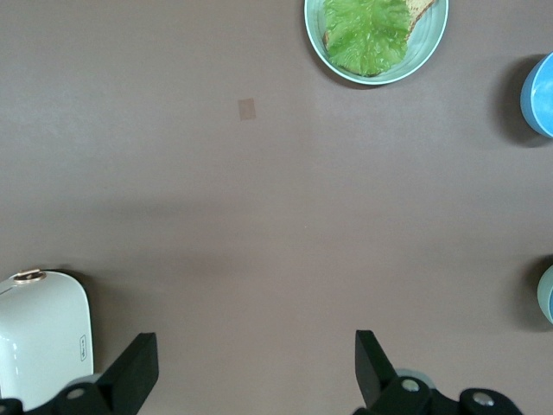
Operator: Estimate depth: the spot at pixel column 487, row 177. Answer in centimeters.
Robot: 51.8 cm
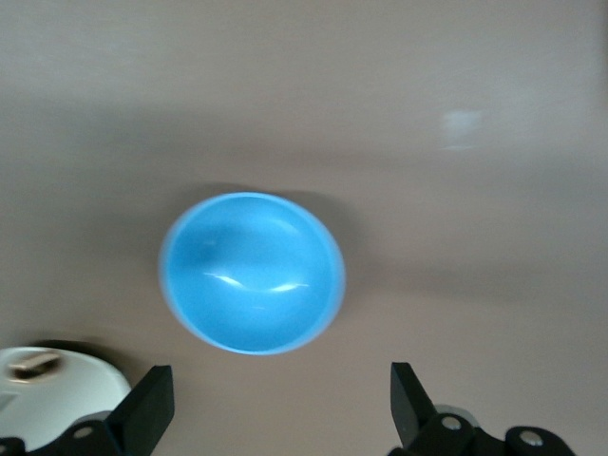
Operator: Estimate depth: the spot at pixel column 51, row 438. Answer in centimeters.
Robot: 27.9 cm
